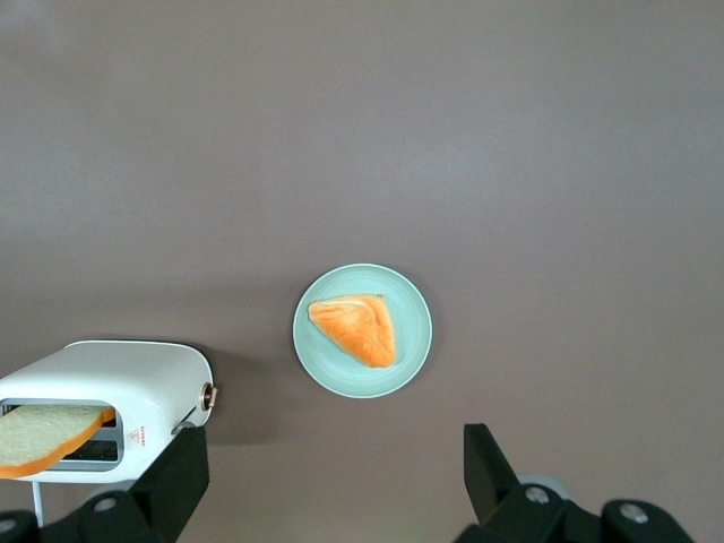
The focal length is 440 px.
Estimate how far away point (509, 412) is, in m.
0.67
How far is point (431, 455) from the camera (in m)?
0.68
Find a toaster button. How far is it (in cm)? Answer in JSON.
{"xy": [209, 396], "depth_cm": 62.0}
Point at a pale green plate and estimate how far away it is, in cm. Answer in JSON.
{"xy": [413, 307], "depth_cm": 63.7}
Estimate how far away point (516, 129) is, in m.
0.62
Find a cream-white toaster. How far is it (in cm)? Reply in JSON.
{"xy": [114, 375], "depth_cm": 51.9}
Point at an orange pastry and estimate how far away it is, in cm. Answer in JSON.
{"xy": [356, 328], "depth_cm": 60.6}
